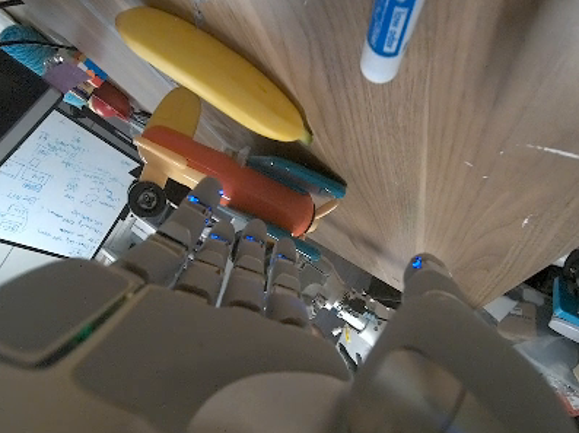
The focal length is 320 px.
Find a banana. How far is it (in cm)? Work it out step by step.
Pixel: (213, 73)
Edges: (201, 97), (232, 50)
Size in pixels = sqrt((232 - 201)^2 + (97 - 50)^2) = 56 px
Actual size ≈ 3.9 cm
Depth = focal length * actual size / size in pixels = 320 * 3.9 / 56 = 22.3 cm
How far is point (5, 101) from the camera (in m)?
0.541
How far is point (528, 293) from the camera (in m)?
1.549
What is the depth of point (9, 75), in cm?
55.8
